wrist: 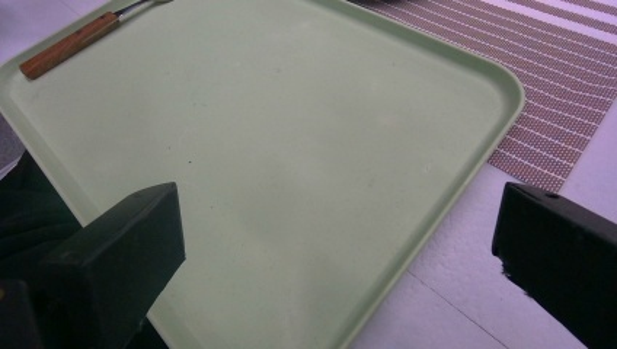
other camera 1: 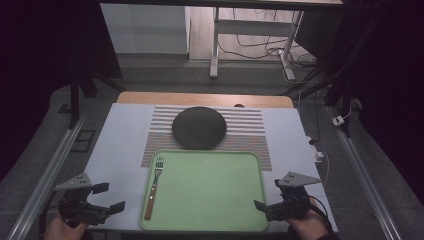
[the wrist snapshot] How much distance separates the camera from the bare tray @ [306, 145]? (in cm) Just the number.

22.0

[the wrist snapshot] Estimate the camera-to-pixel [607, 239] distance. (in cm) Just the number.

6.0

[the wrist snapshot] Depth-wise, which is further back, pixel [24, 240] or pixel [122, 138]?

pixel [122, 138]

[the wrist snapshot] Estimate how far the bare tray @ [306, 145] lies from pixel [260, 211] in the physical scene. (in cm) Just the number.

5.6

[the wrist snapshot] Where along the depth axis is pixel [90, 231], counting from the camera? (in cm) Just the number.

6.6

